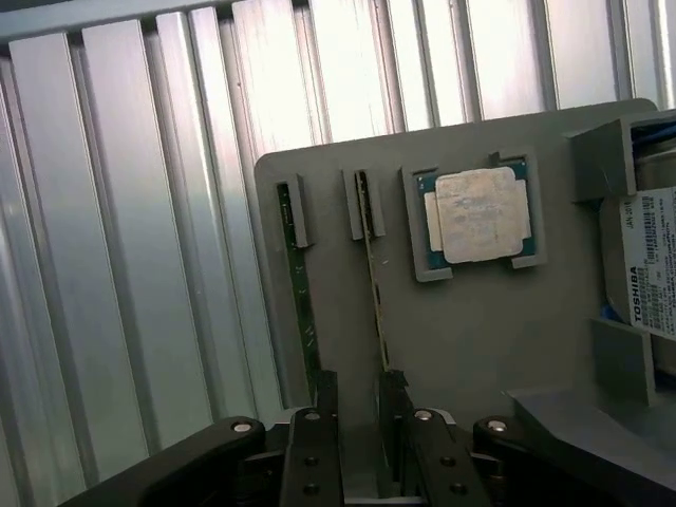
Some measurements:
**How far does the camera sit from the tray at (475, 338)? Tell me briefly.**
Around 21.6 centimeters.

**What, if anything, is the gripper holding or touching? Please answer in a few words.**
Possibly a thin upright circuit board

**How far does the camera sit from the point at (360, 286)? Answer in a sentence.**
The depth is 21.5 centimeters.

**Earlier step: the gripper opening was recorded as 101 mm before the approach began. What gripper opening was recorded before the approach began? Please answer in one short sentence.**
The recorded gripper opening was 101 mm.

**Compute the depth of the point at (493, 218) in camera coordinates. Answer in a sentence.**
That's 19.9 centimeters.

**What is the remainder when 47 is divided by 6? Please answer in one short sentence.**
The remainder is 5.

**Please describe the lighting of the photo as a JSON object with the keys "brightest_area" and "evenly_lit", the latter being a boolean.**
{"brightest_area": "ribbed metal surface near the top", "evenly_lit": false}

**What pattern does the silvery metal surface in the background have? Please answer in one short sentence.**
The metal surface has a pattern of parallel raised ridges and grooves.

